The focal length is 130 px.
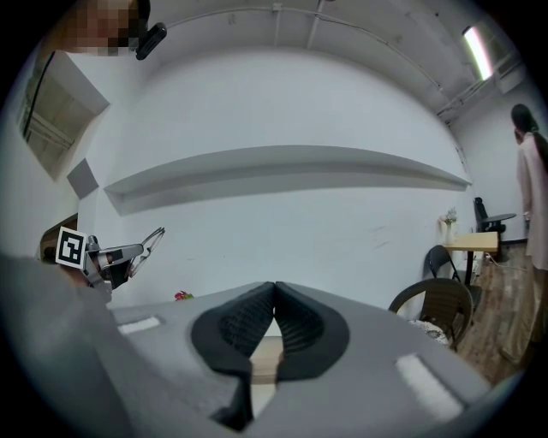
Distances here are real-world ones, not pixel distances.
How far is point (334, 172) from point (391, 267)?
0.736 meters

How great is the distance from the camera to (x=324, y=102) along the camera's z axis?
1.931 ft

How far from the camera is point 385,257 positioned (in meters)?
0.659

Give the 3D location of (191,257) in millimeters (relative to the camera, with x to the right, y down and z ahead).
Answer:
(-422, 197, 572)

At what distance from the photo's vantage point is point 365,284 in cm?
62.6

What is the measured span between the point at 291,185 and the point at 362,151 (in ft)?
1.433

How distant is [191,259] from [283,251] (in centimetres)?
46.9

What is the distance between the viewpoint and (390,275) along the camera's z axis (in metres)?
0.648

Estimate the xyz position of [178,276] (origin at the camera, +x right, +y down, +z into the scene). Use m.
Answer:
(-0.504, 0.307, 0.549)

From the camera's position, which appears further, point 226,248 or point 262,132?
point 226,248

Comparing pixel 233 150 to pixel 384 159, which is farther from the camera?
pixel 384 159

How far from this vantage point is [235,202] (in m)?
0.628

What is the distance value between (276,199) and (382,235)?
699 mm

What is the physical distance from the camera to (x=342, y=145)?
1.774 ft

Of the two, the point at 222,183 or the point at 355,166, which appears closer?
the point at 222,183

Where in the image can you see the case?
(264, 360)

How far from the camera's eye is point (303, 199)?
66.0 centimetres

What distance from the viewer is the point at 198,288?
551 mm
